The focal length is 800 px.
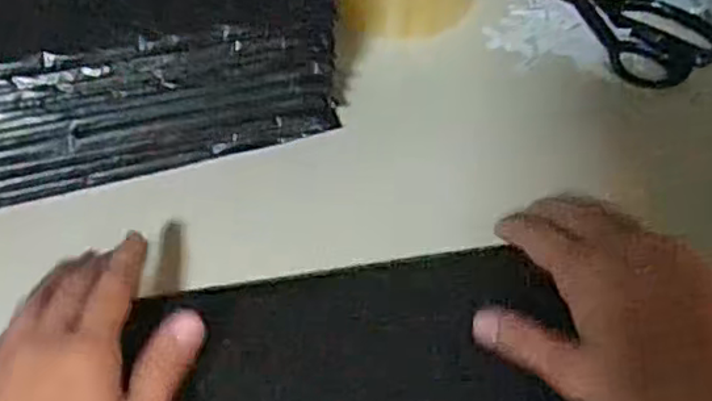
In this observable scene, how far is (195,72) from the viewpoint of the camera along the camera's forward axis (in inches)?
19.43

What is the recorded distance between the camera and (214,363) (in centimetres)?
42.9

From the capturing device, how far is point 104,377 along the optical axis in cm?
37.8

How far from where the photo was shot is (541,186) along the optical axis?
54.5cm

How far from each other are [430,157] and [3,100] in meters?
0.280

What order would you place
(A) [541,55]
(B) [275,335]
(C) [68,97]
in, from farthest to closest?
(A) [541,55] → (C) [68,97] → (B) [275,335]

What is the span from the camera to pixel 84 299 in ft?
1.328

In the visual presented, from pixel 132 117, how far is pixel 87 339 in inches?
6.50

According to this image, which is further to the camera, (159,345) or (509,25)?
(509,25)

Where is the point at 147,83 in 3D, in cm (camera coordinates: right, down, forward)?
(-12.8, -7.2, 48.9)

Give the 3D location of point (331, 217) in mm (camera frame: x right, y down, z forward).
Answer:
(-17, 12, 573)

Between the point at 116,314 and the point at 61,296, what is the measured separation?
0.033 metres

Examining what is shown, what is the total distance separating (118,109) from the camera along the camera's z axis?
19.48 inches

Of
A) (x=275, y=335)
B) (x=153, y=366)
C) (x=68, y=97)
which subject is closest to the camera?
(x=153, y=366)

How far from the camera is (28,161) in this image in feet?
1.656

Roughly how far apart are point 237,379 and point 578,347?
6.94 inches

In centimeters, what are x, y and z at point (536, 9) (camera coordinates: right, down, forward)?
(14.0, -14.7, 61.3)

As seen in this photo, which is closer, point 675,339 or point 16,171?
point 675,339

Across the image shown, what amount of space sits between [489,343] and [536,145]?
0.177 meters

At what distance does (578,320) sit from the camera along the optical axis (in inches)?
15.52

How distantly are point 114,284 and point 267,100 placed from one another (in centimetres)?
16.8

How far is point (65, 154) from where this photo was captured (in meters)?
0.506

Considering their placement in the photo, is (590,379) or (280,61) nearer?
(590,379)
